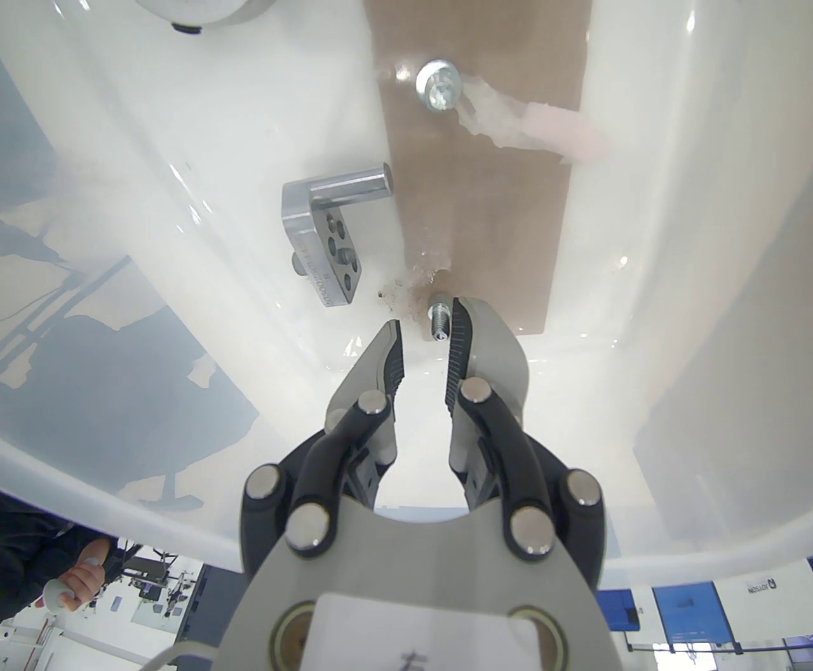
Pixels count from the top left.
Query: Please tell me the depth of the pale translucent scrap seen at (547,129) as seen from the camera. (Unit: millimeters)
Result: 96 millimeters
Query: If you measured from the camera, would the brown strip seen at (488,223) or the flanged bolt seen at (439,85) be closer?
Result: the flanged bolt
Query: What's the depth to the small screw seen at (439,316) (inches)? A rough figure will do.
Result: 5 inches
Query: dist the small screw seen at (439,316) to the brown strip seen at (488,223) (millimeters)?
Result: 46 millimeters
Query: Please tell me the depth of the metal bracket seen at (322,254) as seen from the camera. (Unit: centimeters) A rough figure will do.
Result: 10 centimeters
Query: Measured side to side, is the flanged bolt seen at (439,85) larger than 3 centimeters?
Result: nope
